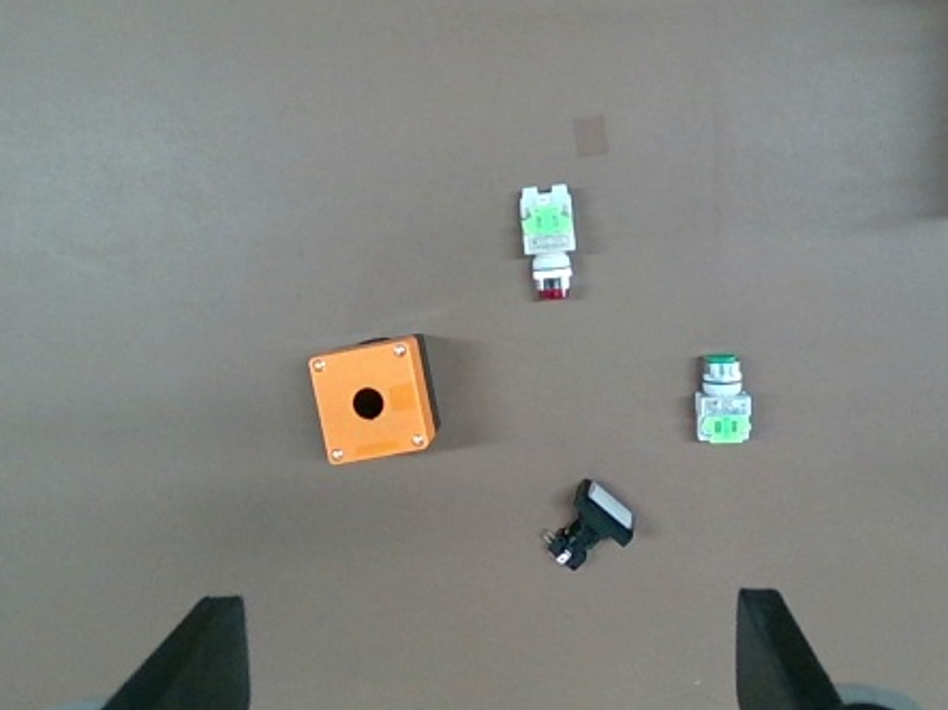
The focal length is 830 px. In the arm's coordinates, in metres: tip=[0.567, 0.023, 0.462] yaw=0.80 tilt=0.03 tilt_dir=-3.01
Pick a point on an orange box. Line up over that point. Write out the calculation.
Orange box: at (375, 390)
Going straight down, the gripper lands at: (553, 337)
Gap right in the picture ≈ -0.124 m
Gap up in the picture ≈ -0.029 m
Picture right, in the arm's axes = (cos(yaw), sin(yaw)) = (cos(0.80), sin(0.80)) = (0.697, 0.717)
Picture up, in the arm's axes = (-sin(yaw), cos(yaw)) = (-0.717, 0.697)
Move = gap right * picture right + gap up * picture up = -0.124 * (0.697, 0.717) + (-0.029) * (-0.717, 0.697) = (-0.066, -0.109) m
Target = tip + move = (0.567, 0.023) + (-0.066, -0.109) = (0.501, -0.086) m
Length of the move = sqrt((-0.066)^2 + (-0.109)^2) = 0.127 m
Lined up before moving (within 0.02 m)? 0.127 >= 0.02, so no
